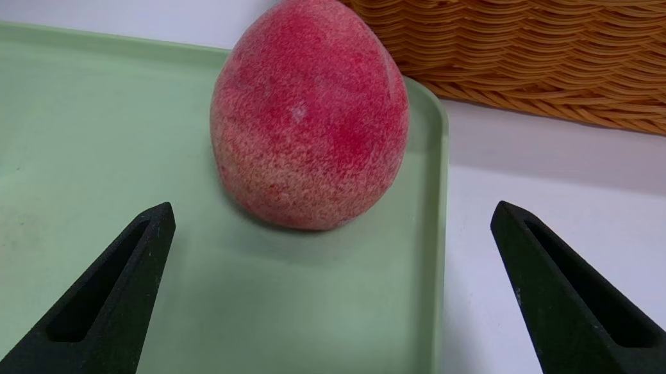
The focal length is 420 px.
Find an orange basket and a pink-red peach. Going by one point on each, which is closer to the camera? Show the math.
Orange basket: at (592, 61), depth ≈ 17.0 cm
Pink-red peach: at (310, 107), depth ≈ 11.9 cm
Depths: 11.9 < 17.0
Answer: pink-red peach
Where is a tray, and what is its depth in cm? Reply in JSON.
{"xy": [288, 367], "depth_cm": 13.9}
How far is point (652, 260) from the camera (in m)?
0.163
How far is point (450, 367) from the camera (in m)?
0.141
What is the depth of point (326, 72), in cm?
11.8
